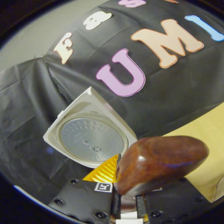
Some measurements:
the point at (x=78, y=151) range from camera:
24.5 cm
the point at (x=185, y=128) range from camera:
42.9 cm
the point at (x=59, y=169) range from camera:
44.2 cm
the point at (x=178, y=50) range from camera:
37.8 cm
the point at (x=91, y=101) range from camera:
18.5 cm
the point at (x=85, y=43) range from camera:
56.3 cm
